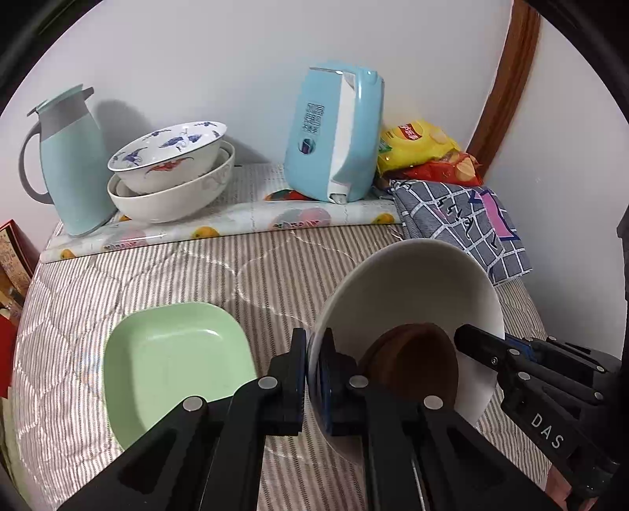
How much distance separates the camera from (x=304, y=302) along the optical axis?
261mm

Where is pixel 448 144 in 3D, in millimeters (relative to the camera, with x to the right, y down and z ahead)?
(255, -237, 347)

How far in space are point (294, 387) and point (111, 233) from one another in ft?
1.142

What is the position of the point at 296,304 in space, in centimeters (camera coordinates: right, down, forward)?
(-1.5, 3.4, 25.9)

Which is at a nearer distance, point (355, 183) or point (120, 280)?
point (120, 280)

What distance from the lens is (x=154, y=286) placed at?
24.4 centimetres

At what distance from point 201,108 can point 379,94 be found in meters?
0.296

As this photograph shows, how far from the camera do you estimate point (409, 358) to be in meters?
0.121

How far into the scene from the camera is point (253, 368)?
17.0cm

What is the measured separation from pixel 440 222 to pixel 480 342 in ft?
0.679

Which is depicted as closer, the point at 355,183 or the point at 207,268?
the point at 207,268

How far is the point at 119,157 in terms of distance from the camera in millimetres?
243

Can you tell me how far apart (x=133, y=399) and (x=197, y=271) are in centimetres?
16.4

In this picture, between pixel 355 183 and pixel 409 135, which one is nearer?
pixel 355 183

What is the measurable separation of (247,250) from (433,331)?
0.234 meters

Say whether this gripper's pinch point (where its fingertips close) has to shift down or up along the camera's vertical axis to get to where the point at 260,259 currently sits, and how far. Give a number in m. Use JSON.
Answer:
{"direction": "up", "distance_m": 0.051}

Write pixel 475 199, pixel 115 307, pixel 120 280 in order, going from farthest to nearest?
pixel 475 199 → pixel 120 280 → pixel 115 307

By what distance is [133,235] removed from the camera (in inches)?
10.13

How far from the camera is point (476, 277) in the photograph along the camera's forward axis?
119mm

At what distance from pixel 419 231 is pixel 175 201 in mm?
314

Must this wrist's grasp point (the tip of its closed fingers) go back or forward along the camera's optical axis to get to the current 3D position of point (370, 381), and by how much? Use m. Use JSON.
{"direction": "back", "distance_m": 0.054}

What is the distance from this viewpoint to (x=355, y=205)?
32.4 cm

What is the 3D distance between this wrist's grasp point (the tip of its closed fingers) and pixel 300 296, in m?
0.135

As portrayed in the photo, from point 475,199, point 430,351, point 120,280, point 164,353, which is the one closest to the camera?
point 430,351

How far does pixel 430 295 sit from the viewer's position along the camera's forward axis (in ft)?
0.458

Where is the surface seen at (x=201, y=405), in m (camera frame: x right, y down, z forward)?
(-0.035, 0.042, 0.063)

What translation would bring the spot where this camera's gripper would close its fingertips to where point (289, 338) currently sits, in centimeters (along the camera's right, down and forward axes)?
(-2.0, 3.0, 10.4)
